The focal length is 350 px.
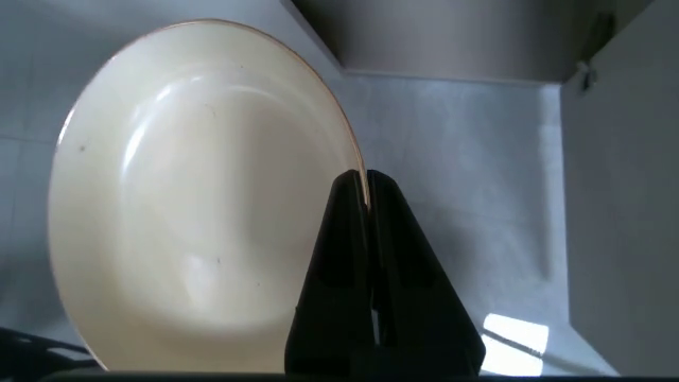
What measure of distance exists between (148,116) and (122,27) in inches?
20.71

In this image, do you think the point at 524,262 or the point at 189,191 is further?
the point at 524,262

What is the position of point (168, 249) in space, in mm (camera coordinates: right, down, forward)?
(-77, 27, 157)

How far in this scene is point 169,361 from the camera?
5.50 inches

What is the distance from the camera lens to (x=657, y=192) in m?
0.289

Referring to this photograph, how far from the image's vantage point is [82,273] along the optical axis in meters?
0.144

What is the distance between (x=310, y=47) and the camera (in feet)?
1.763

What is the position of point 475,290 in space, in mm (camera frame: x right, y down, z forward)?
(281, 206, 713)

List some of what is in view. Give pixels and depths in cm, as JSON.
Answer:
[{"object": "plate", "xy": [201, 191], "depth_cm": 15.7}]

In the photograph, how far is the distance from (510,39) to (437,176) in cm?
28.6

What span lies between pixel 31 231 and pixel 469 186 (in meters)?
0.819

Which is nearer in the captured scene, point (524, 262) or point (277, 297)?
point (277, 297)

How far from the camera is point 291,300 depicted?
0.479 ft

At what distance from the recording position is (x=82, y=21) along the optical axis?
0.564 metres

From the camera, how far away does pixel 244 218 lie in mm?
153

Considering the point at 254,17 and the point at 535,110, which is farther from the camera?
the point at 535,110

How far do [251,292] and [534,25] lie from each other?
2.036 feet

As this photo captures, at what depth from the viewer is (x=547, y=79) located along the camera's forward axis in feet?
1.826
